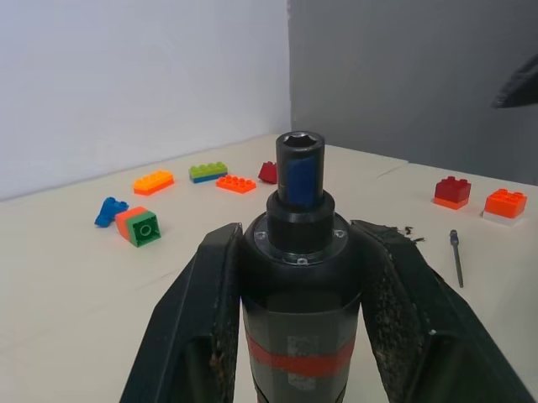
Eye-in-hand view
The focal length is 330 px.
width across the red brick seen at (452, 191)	41 mm.
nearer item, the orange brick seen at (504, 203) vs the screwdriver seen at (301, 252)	The screwdriver.
